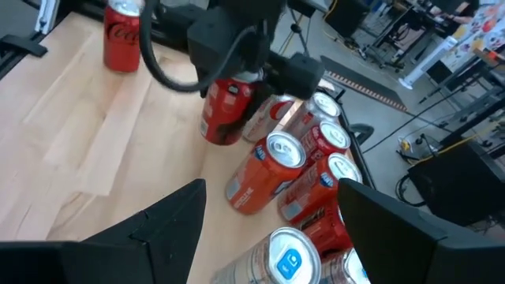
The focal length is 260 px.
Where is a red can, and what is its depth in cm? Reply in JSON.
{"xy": [269, 170], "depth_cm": 29.6}
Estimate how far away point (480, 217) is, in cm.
182.4
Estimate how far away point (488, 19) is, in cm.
393.9
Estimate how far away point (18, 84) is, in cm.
38.7
